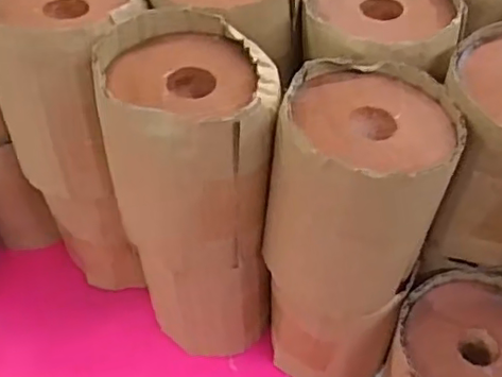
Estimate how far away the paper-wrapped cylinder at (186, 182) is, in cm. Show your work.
Edges: (190, 10), (190, 354)
Real size ≈ 20.0 cm
Size in the image = 354 − 10 = 344 px
Focal length ≈ 650 px
Distance from the camera = focal length × real size / size in the image = 650 × 20.0 / 344 = 37.8 cm
